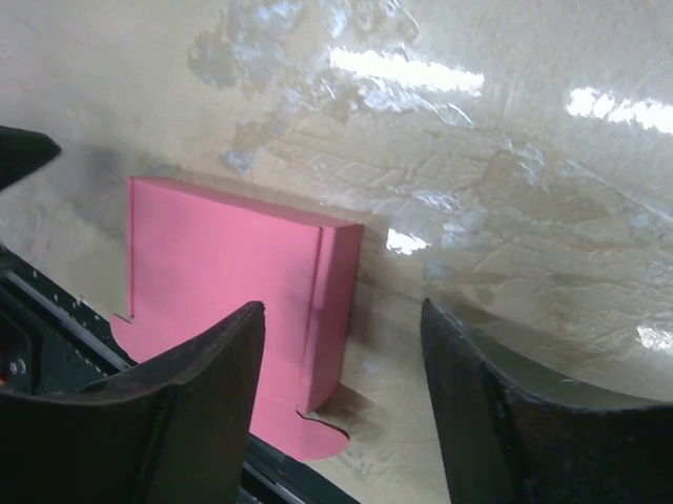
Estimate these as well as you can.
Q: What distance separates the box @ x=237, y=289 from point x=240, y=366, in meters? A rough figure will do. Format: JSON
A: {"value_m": 0.08}
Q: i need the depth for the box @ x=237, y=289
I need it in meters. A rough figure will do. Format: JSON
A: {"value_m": 0.18}
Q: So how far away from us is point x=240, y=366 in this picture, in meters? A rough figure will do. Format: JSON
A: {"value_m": 0.11}
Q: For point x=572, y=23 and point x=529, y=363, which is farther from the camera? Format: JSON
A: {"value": "point x=572, y=23"}
